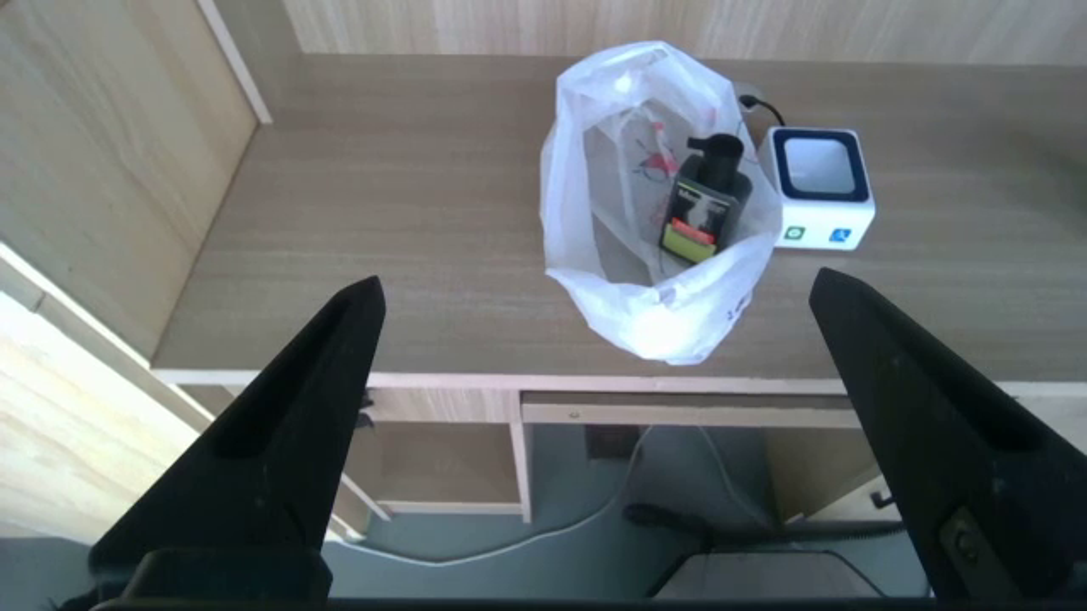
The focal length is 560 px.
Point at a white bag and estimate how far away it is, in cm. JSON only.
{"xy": [642, 99], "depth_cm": 59.1}
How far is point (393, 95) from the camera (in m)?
0.675
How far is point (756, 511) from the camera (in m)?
1.075
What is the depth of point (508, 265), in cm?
53.5
